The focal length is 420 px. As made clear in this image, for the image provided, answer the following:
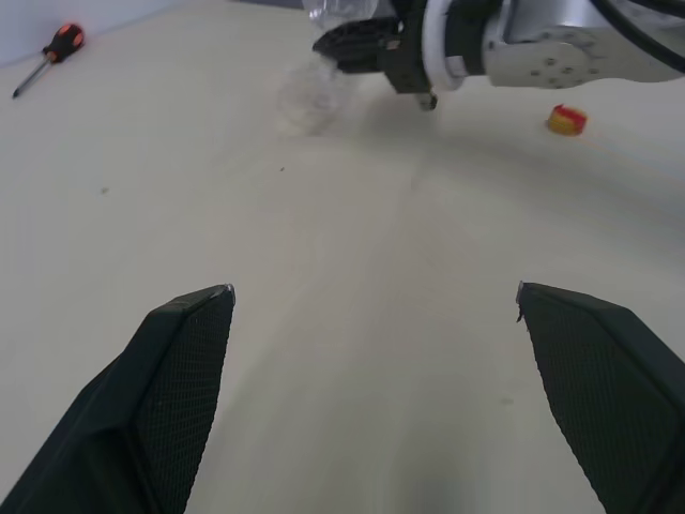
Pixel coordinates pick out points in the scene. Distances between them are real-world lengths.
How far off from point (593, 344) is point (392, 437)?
4.65 inches

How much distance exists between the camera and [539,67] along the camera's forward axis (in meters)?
0.25

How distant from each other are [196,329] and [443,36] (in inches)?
10.15

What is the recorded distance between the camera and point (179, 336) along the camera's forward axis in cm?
7.1

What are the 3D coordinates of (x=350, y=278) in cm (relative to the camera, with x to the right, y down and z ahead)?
(0.5, 1.1, 23.7)

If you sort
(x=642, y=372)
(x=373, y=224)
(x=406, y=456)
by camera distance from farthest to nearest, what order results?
(x=373, y=224) → (x=406, y=456) → (x=642, y=372)

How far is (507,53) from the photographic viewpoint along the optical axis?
0.25 meters

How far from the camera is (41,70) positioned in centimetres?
47.8

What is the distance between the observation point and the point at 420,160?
323mm

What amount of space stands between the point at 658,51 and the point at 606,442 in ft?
0.72

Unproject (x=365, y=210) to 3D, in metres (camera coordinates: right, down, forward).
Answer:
(0.016, -0.033, 0.282)

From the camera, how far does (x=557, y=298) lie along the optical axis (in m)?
0.09

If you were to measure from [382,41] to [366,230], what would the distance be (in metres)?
0.13

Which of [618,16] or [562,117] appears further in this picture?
[562,117]

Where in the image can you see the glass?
(308, 94)

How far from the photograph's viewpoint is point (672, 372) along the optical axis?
62mm

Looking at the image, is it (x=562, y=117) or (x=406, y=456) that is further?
(x=562, y=117)

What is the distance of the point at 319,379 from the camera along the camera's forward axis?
19.4cm
